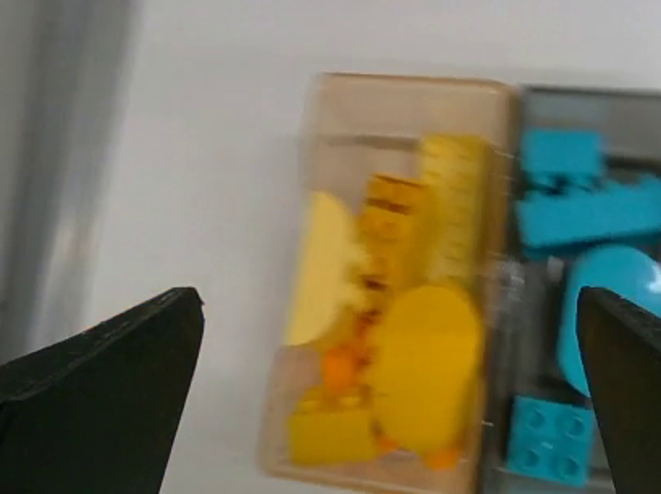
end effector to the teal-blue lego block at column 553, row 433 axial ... 0.018 metres
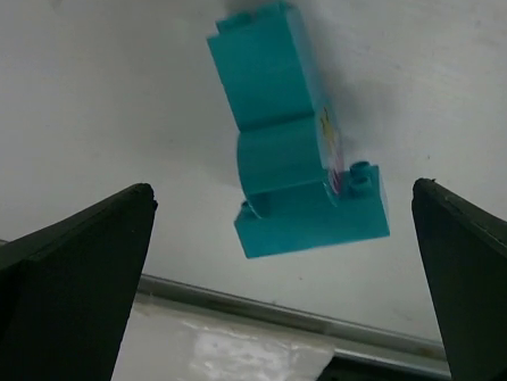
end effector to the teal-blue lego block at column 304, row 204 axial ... 0.013 metres
